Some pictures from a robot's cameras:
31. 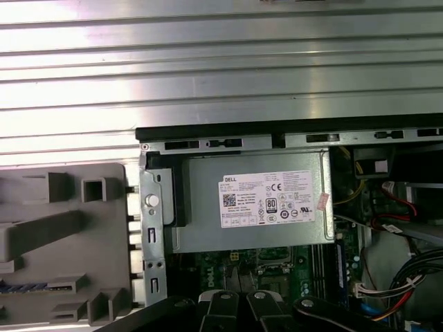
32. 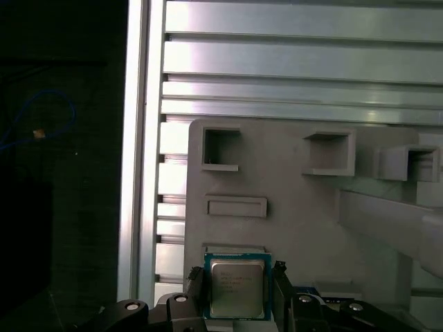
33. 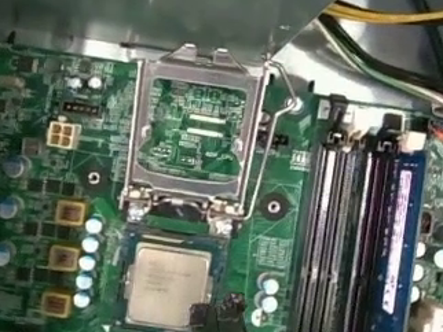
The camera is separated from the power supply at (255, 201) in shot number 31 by 225mm.
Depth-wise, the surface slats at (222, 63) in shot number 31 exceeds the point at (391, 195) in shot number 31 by 78mm.
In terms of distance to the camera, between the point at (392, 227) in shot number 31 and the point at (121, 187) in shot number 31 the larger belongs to the point at (121, 187) in shot number 31.
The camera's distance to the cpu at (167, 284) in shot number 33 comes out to 222mm.
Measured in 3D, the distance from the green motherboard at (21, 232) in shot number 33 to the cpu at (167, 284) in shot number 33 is 63mm.
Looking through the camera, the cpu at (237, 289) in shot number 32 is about 147mm away.
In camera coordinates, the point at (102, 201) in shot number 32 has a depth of 1146mm.
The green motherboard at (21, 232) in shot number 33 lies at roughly 221mm from the camera.
